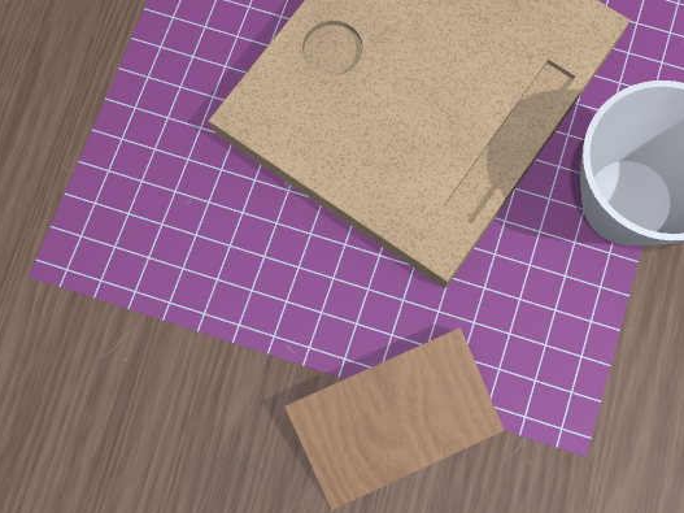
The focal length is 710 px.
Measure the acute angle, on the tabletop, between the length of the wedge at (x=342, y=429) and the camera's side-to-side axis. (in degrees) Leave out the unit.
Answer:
23
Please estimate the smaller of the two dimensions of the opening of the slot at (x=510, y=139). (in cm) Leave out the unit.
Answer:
1.7
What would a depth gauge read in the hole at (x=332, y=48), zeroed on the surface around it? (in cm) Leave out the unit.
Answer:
0.4
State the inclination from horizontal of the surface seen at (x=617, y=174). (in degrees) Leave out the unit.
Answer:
0
